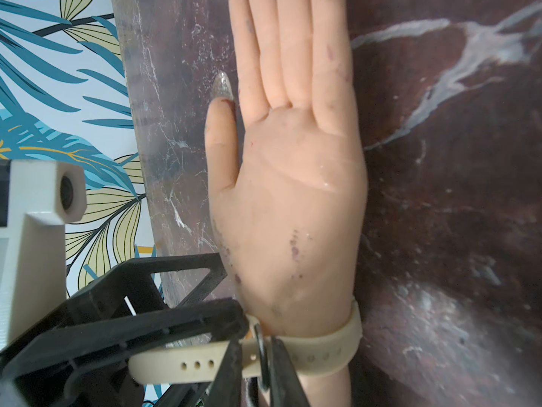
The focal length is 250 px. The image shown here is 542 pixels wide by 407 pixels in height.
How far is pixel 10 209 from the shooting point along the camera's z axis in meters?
0.11

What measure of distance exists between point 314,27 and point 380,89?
3.2 cm

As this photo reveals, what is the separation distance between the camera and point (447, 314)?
0.09 metres

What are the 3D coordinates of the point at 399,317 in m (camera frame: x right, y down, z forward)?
(0.053, 0.044, 0.109)

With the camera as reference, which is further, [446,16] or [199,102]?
[199,102]

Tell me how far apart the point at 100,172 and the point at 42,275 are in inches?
19.48

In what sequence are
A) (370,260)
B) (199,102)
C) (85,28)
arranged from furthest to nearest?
1. (85,28)
2. (199,102)
3. (370,260)

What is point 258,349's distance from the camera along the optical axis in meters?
0.10

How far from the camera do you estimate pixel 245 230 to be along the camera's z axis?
11.5cm

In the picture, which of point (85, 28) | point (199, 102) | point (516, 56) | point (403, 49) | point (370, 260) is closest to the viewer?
point (516, 56)

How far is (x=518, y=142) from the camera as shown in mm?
73

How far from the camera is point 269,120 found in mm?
110

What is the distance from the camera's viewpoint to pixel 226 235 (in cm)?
12.3

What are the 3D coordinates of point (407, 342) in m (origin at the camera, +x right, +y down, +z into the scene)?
(0.056, 0.054, 0.109)

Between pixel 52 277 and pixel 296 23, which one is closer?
pixel 296 23

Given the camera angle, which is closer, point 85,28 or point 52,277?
point 52,277

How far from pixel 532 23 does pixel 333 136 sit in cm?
5.2

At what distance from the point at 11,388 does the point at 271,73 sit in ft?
0.45

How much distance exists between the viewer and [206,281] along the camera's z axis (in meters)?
0.20

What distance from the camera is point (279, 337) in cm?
10.2

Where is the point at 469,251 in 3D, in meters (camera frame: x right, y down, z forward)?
(0.063, 0.014, 0.086)

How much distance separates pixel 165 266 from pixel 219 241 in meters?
0.09

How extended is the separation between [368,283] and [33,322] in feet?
0.55
